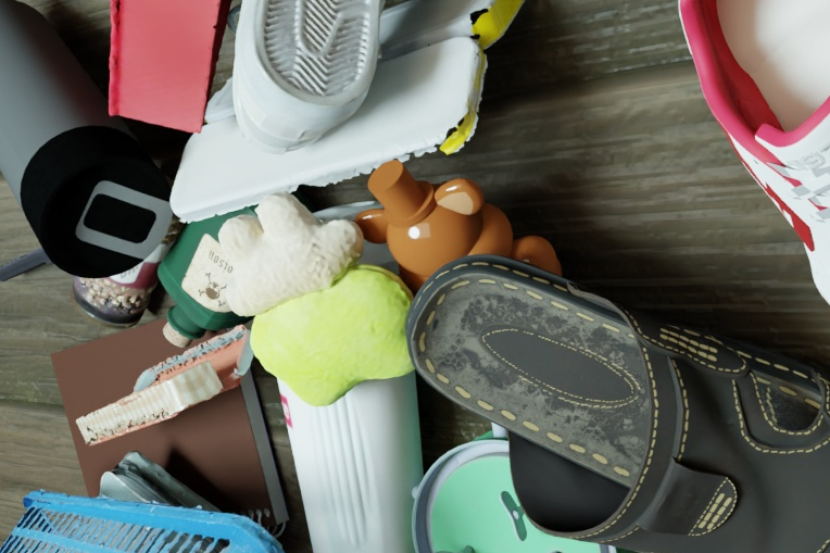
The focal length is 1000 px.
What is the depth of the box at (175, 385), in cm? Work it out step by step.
Edge pixels: (79, 431), (250, 348)
Actual size ≈ 12.4 cm
Size in the image = √((250 − 79)² + (431 − 348)²) = 190 px
Depth = focal length × actual size ÷ size in the image = 1000 × 12.4 ÷ 190 = 65.3 cm
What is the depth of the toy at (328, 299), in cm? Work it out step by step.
Edge pixels: (267, 196), (365, 381)
Actual size ≈ 10.5 cm
Size in the image = √((365 − 267)² + (381 − 196)²) = 209 px
Depth = focal length × actual size ÷ size in the image = 1000 × 10.5 ÷ 209 = 50.2 cm
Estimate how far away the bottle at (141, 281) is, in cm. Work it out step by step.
Edge pixels: (74, 298), (180, 229)
Actual size ≈ 9.0 cm
Size in the image = √((180 − 74)² + (298 − 229)²) = 126 px
Depth = focal length × actual size ÷ size in the image = 1000 × 9.0 ÷ 126 = 71.4 cm
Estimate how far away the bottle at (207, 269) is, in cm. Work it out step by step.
Edge pixels: (253, 207), (177, 346)
Actual size ≈ 10.3 cm
Size in the image = √((253 − 177)² + (346 − 207)²) = 158 px
Depth = focal length × actual size ÷ size in the image = 1000 × 10.3 ÷ 158 = 65.2 cm
